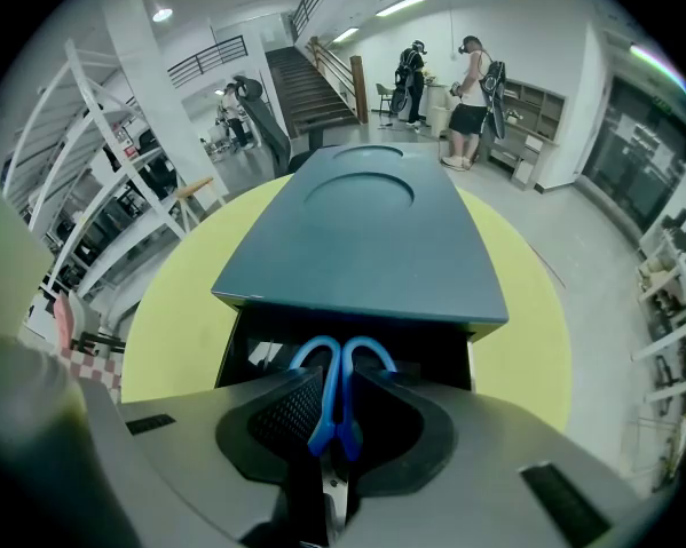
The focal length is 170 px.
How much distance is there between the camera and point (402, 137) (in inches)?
67.17

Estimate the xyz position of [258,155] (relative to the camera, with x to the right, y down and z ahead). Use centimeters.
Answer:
(-134.2, -191.1, 229.6)

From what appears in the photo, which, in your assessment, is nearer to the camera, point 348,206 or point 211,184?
point 348,206

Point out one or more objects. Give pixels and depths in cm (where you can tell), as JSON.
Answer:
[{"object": "scissors", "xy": [343, 374]}, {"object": "teal container", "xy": [368, 237], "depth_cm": 10.1}]

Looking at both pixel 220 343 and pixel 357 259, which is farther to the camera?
pixel 220 343

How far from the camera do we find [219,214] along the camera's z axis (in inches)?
11.22

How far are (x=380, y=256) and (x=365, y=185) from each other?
0.067 metres

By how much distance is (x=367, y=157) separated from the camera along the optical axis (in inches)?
5.95

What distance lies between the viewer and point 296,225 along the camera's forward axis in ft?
0.366

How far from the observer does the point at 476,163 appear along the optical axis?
68.13 inches

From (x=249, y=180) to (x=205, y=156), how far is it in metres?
0.620

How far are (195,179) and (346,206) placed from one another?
5.332 ft

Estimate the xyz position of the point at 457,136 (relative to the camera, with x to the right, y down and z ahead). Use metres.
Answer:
(1.278, -1.560, 1.443)

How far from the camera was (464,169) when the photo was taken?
5.324 feet

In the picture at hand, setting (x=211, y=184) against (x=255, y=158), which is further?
(x=255, y=158)

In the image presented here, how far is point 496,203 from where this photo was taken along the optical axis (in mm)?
1221

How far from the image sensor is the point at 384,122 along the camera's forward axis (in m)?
2.374

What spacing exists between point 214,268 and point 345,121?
3.451 meters
